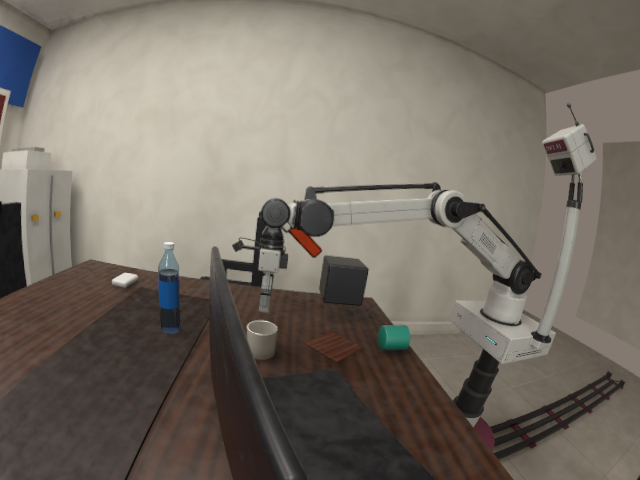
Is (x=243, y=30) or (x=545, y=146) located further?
(x=243, y=30)

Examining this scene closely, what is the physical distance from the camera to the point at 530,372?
1885 millimetres

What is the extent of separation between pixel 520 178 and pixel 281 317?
322.8 cm

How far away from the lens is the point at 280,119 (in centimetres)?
228.2

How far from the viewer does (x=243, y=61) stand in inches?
84.07

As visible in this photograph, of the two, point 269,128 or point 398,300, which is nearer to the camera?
point 269,128

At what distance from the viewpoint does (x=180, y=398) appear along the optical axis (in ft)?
1.656

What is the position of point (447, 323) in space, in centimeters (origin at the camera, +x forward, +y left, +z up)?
(272.4, -141.3, -92.5)

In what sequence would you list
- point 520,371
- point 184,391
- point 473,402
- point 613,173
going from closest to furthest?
point 184,391 → point 473,402 → point 520,371 → point 613,173

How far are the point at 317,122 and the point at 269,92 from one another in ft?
1.738

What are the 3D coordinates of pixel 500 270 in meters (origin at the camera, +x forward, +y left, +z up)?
(0.818, -0.634, -0.107)

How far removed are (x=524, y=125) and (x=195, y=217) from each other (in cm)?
390.4

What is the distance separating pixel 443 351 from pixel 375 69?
2830 millimetres

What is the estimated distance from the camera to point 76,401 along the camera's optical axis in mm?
354

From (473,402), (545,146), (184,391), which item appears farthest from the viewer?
(473,402)

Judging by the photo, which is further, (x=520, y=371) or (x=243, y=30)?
(x=243, y=30)

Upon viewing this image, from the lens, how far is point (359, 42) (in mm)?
2214

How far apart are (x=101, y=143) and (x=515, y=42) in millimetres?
4456

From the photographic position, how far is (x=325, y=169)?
2407 mm

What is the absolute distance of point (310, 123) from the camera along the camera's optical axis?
2319mm

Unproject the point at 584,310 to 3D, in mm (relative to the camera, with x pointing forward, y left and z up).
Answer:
(3227, -4824, -1286)

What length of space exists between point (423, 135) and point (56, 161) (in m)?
4.057

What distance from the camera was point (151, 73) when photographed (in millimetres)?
2027
